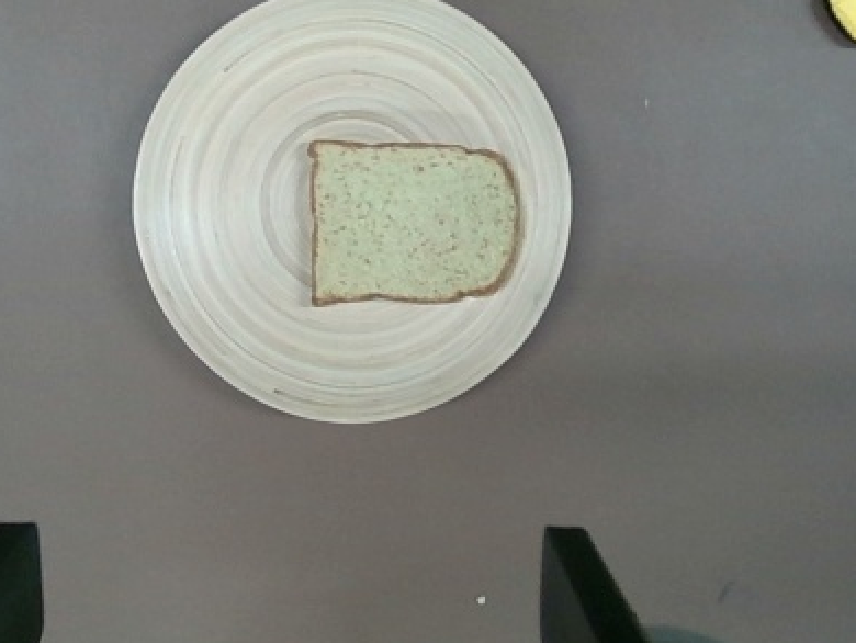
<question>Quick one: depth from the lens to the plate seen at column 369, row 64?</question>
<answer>Somewhere near 600 millimetres.</answer>
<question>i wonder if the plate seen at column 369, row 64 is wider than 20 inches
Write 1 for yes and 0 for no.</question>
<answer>0</answer>
